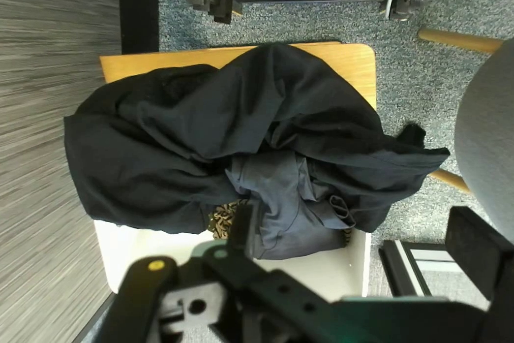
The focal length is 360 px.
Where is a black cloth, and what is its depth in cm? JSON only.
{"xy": [203, 121], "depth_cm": 39.4}
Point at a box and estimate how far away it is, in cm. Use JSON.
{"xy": [322, 274], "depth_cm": 57.2}
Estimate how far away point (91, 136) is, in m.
0.382
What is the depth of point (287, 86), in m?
0.390
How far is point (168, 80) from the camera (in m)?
0.402
